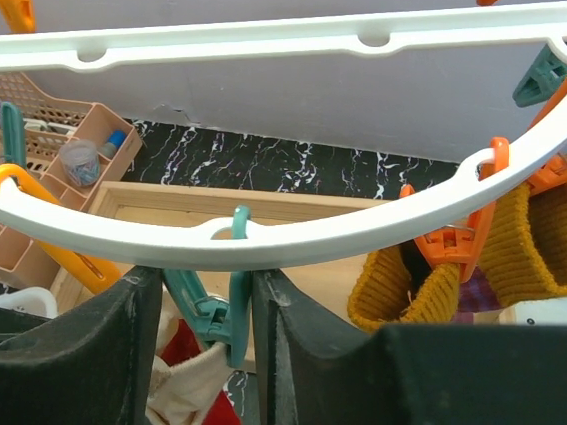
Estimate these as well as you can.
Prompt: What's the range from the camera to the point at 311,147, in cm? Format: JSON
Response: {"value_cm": 73.1}

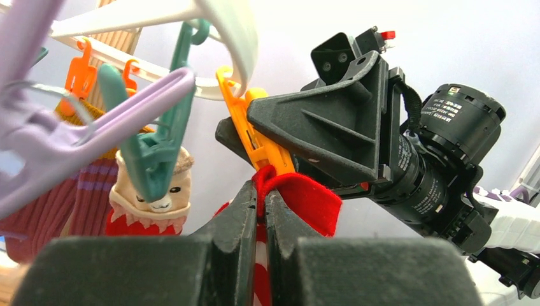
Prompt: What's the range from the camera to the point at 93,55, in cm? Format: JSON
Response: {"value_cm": 25.6}

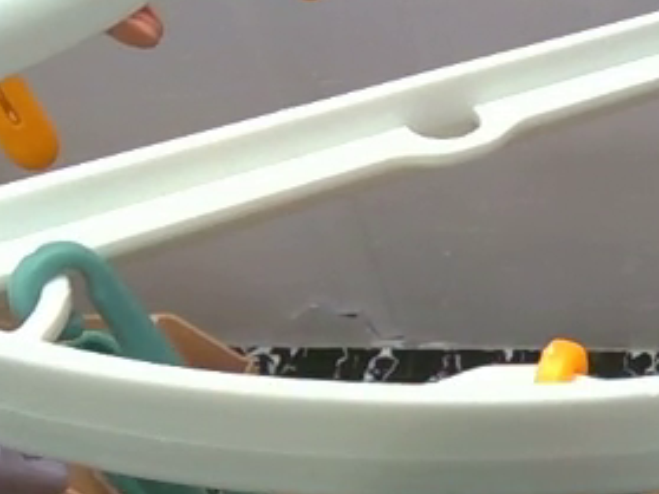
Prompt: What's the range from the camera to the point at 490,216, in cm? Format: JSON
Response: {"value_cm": 72.5}

